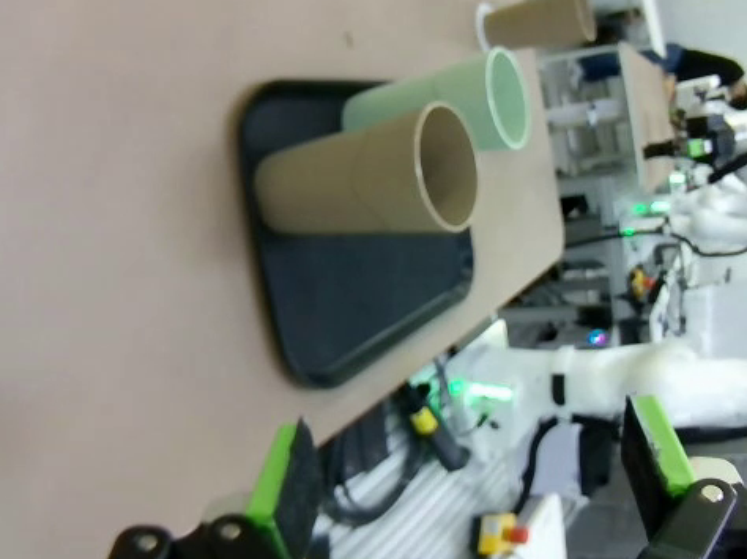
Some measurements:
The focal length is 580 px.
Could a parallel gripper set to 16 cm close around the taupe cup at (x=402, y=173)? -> Yes.
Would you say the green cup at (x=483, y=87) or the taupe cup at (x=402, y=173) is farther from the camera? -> The green cup.
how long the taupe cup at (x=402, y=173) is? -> About 16.8 cm.
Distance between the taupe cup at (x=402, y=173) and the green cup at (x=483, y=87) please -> About 13.8 cm.
